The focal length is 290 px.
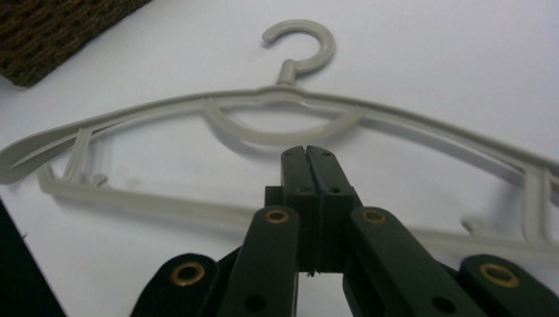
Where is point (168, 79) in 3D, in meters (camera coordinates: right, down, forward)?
(-0.099, -0.070, 0.256)

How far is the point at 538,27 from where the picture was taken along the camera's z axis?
21.6 centimetres

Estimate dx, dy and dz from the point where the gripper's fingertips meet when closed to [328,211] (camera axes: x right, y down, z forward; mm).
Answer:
(5, 8, -35)

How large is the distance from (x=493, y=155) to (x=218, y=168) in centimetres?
18.0

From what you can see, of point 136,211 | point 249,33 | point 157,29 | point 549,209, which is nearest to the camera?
point 549,209

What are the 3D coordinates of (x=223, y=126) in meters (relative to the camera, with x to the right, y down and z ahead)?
(-0.042, -0.024, 0.215)

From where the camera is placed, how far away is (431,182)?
0.18 m

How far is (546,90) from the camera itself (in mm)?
193

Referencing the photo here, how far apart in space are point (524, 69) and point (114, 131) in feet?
1.04

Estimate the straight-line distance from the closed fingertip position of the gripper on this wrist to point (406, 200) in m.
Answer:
0.10

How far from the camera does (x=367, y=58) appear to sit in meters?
0.23

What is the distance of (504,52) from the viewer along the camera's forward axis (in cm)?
21.2

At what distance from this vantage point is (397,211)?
17.4 cm

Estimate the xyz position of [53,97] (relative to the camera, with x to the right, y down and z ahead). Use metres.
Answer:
(-0.214, -0.058, 0.270)

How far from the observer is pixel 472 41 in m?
0.22

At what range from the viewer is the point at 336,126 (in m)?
0.20

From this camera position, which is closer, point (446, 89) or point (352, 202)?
point (352, 202)

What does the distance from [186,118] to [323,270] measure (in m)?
0.19

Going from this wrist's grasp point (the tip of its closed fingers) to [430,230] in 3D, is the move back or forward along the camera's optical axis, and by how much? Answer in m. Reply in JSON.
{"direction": "forward", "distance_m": 0.051}

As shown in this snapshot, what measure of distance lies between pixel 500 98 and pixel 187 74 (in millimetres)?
243

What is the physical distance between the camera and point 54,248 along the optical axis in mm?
199

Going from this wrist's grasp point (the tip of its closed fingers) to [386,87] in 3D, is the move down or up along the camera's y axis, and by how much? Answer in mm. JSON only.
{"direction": "up", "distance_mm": 59}

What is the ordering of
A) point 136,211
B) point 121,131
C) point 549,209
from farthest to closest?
point 121,131, point 136,211, point 549,209

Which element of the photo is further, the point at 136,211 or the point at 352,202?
the point at 136,211

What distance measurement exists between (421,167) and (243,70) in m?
0.16

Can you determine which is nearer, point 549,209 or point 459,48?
point 549,209

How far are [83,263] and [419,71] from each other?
275mm
